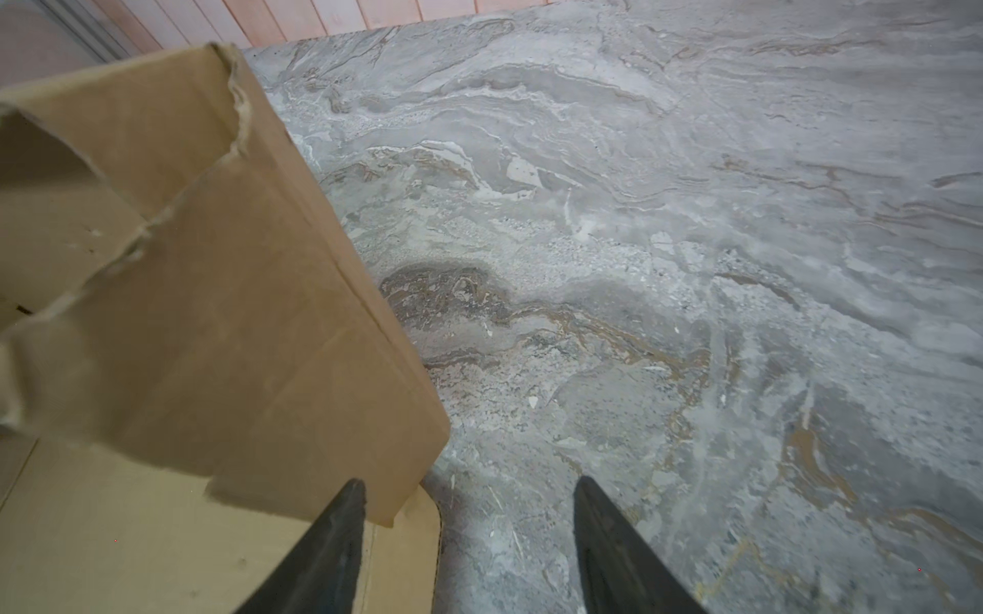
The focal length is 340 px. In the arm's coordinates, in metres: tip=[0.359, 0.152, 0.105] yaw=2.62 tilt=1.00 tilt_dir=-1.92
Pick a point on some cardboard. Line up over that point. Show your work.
Cardboard: pixel (213, 348)
Spot straight below the gripper: (511, 500)
Gap right in the image ≈ -0.041 m
Gap up in the image ≈ 0.025 m
Image right, in the arm's axes = (cos(yaw), sin(yaw)) = (cos(2.62), sin(2.62)) = (-0.867, 0.498)
Image up, in the arm's axes = (-sin(yaw), cos(yaw)) = (-0.498, -0.867)
Move = gap right × image right + gap up × image up = -0.041 × (-0.867, 0.498) + 0.025 × (-0.498, -0.867) = (0.023, -0.042) m
Goal = tip + move = (0.359, 0.152) + (0.023, -0.042) = (0.382, 0.110) m
Distance to move = √(0.023² + (-0.042)²) = 0.048 m
Lined up to begin with (within 0.02 m)? 0.048 ≥ 0.02, so no
